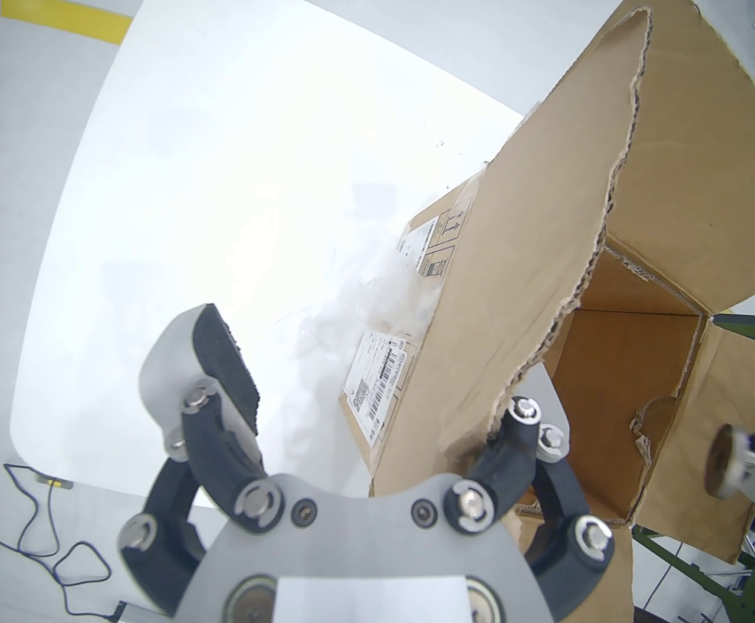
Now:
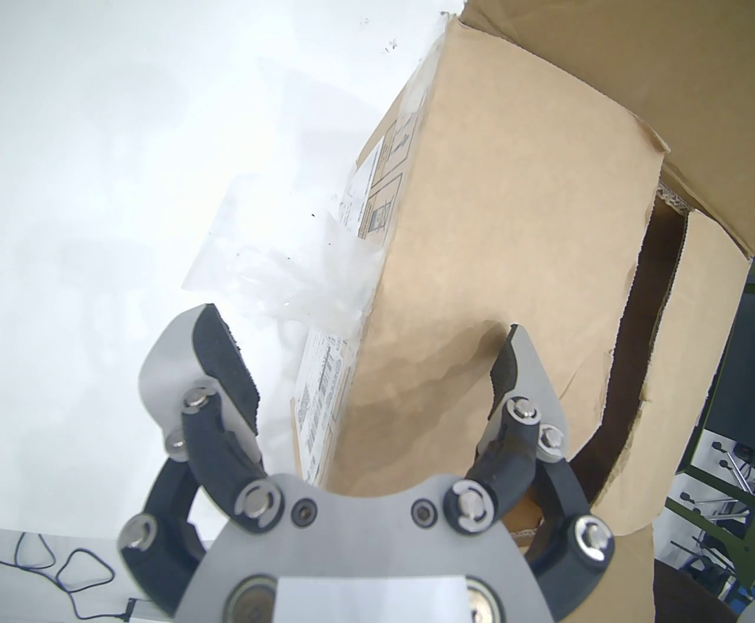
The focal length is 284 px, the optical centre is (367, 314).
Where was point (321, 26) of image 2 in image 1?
[392, 128]
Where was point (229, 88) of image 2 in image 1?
[326, 166]
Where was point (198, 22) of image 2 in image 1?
[310, 118]
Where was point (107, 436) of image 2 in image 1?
hidden
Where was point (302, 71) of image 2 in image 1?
[377, 158]
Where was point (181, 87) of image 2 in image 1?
[294, 162]
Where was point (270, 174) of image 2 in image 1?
[346, 227]
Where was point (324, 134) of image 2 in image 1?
[387, 202]
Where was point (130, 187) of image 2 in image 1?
[250, 226]
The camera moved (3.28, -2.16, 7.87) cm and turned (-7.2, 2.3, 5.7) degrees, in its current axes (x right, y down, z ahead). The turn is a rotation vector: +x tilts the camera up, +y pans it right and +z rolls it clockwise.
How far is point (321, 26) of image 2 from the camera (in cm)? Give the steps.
Match in image 1: (392, 128)
Lens distortion: too large to triangulate
Estimated depth: about 22.4 cm
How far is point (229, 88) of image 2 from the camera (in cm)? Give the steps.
Match in image 1: (326, 166)
Lens distortion: too large to triangulate
Estimated depth: about 21.4 cm
